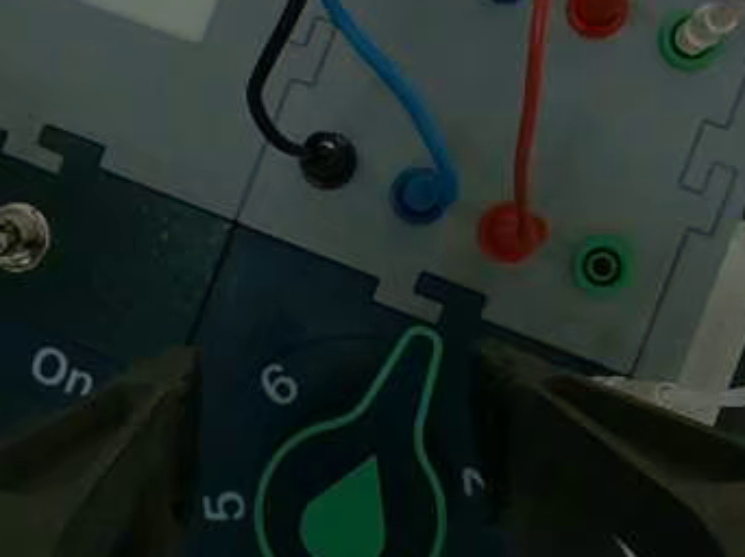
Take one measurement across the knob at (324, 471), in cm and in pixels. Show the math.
Real size ≈ 3.7 cm
Endpoints: (261, 473), (433, 469)
Size in pixels = √((433 − 261)² + (473 − 469)²) = 172 px
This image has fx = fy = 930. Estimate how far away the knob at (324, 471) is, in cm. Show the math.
Distance from the camera = focal length × real size / size in pixels = 930 × 3.7 / 172 = 20.0 cm
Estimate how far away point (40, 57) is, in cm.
23.1
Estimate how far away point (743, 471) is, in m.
0.089
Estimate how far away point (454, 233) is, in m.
0.219
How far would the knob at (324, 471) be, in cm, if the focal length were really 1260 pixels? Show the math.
Distance from the camera = focal length × real size / size in pixels = 1260 × 3.7 / 172 = 27.1 cm
